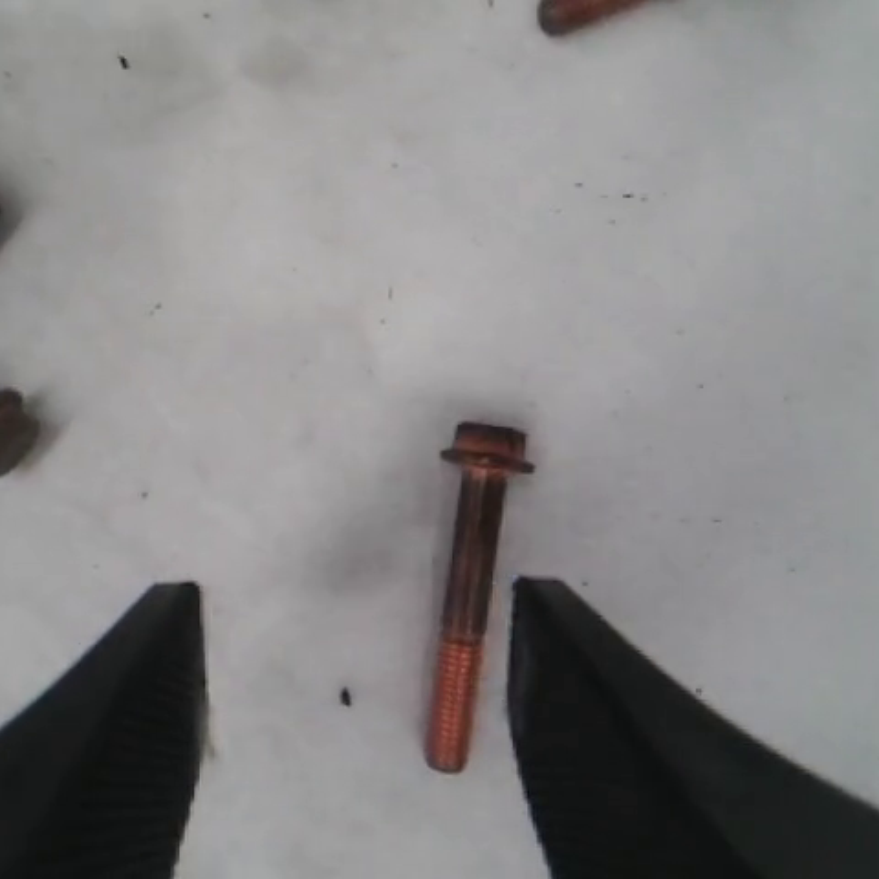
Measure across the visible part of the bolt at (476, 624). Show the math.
Actual size ≈ 6.9 cm
Edge pixels: (469, 744), (489, 426)
Apparent size = √((489 - 469)² + (744 - 426)²) = 319 px
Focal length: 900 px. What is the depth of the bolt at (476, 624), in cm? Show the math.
Depth = focal length · actual size / apparent size = 900 · 6.9 / 319 = 19.5 cm
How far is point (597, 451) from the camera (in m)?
0.206
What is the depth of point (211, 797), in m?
0.196
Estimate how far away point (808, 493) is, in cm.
21.0
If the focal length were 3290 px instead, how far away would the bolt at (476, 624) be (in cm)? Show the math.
Depth = focal length · actual size / apparent size = 3290 · 6.9 / 319 = 71.2 cm
